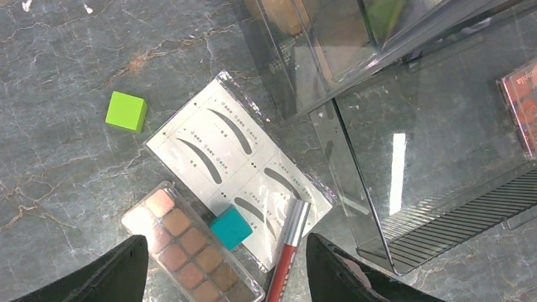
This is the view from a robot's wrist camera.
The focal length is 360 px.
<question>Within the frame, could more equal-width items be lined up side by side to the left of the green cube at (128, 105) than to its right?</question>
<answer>no</answer>
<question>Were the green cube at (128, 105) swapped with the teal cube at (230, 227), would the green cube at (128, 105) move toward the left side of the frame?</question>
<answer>no</answer>
